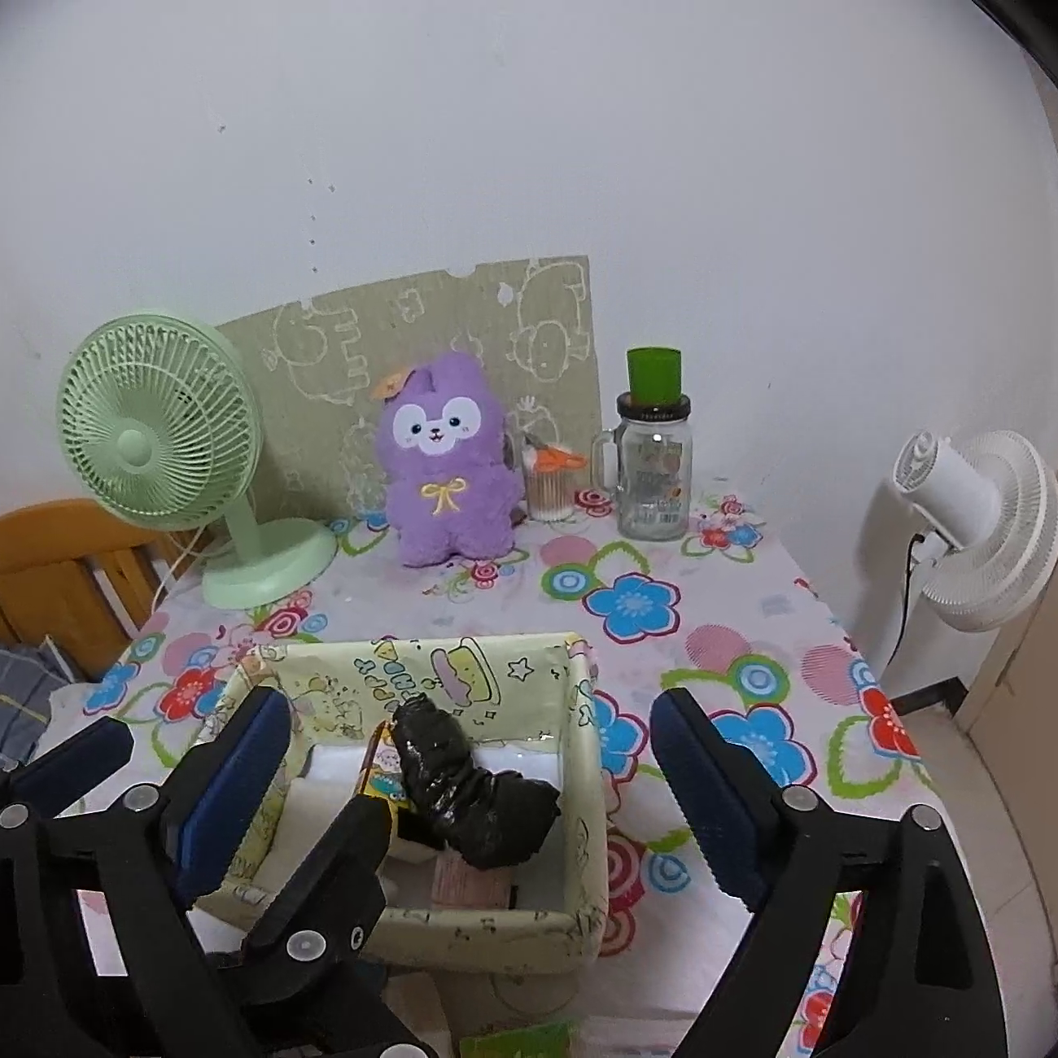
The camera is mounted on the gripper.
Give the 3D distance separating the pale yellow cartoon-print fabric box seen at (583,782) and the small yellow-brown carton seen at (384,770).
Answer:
Approximately 11.4 centimetres.
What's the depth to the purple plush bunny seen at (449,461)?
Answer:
Approximately 47.9 centimetres.
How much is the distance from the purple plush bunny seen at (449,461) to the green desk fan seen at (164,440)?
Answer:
Approximately 26.6 centimetres.
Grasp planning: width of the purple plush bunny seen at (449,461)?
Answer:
Approximately 12.8 centimetres.
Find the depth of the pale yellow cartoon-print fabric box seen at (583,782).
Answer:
Approximately 17.9 centimetres.
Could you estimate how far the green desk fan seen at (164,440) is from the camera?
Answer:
Approximately 35.6 centimetres.
